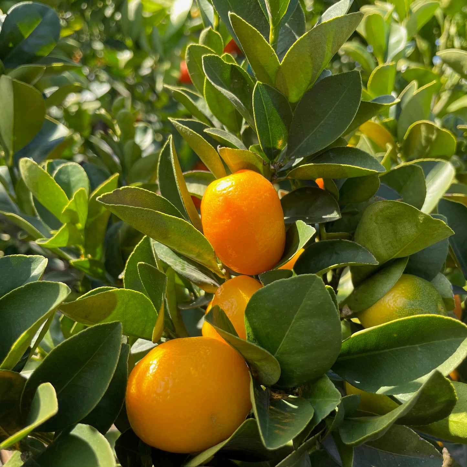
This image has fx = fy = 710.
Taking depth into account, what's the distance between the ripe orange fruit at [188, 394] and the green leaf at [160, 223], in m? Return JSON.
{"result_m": 0.050}
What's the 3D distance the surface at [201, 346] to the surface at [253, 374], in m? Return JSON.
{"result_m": 0.018}
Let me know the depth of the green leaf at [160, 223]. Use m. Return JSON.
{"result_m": 0.206}
